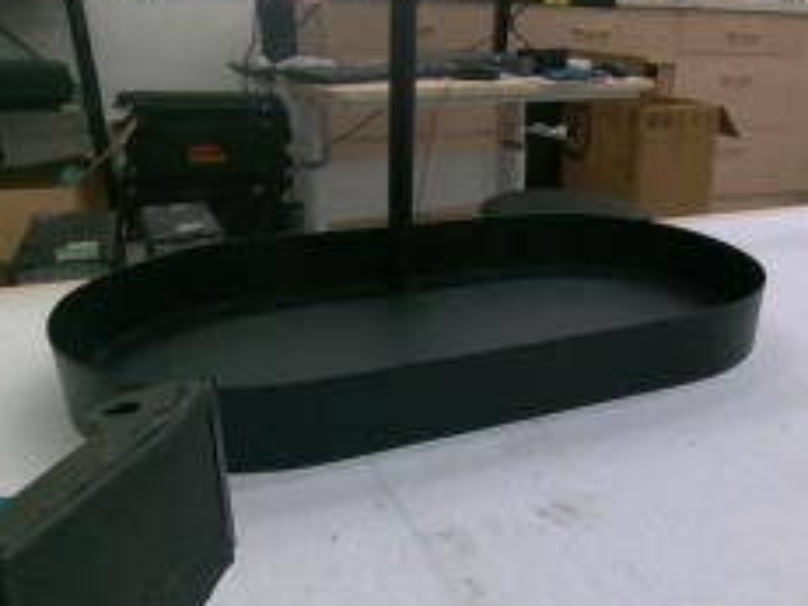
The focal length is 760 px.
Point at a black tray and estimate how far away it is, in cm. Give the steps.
Location: (372, 352)
Edge pixels: (62, 379), (760, 291)
Size in the image = sqrt((760 - 62)^2 + (379 - 291)^2) = 704 px
True size ≈ 28.5 cm
Depth = focal length * true size / size in the image = 760 * 28.5 / 704 = 30.8 cm
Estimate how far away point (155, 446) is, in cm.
8.1
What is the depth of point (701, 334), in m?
0.297
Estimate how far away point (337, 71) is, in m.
1.465
